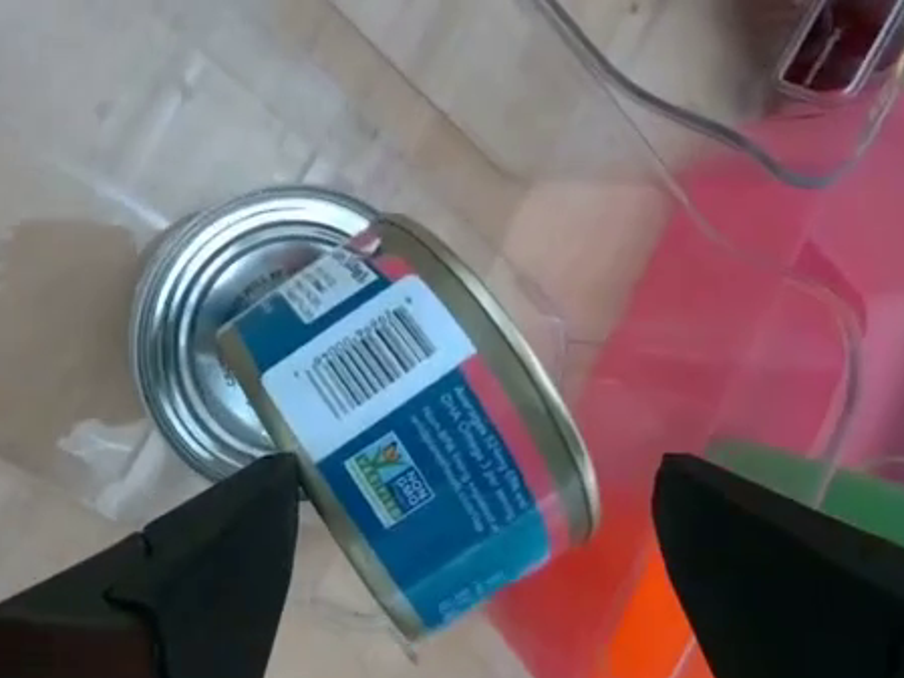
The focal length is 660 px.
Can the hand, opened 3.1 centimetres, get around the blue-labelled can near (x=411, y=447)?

No

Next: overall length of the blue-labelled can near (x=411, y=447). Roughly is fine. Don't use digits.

Seven centimetres

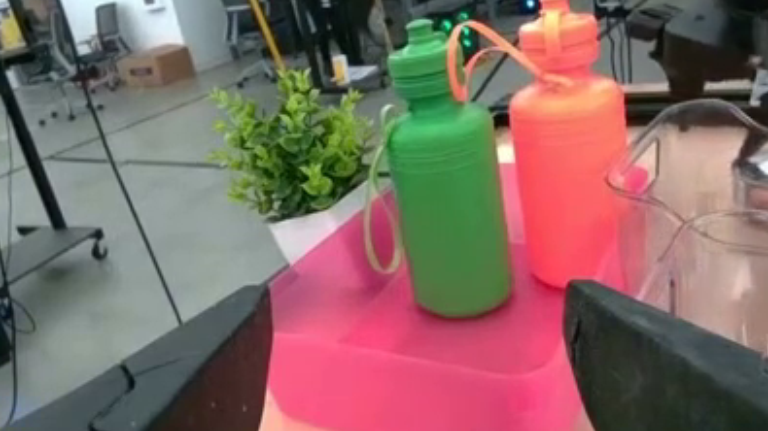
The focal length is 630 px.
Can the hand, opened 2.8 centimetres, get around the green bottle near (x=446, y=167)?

No

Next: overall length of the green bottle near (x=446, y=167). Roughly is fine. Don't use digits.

Nineteen centimetres

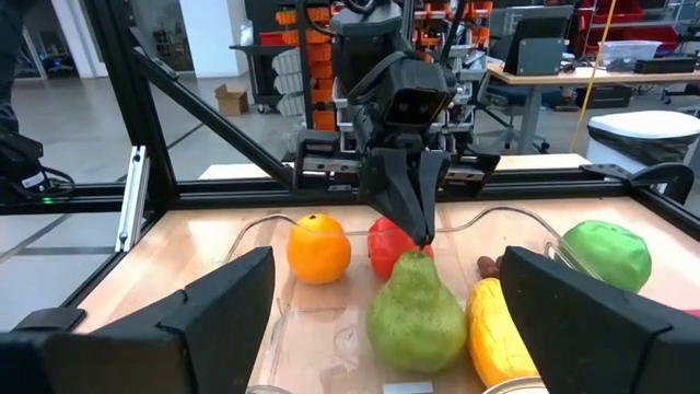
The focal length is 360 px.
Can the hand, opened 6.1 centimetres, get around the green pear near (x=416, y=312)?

No

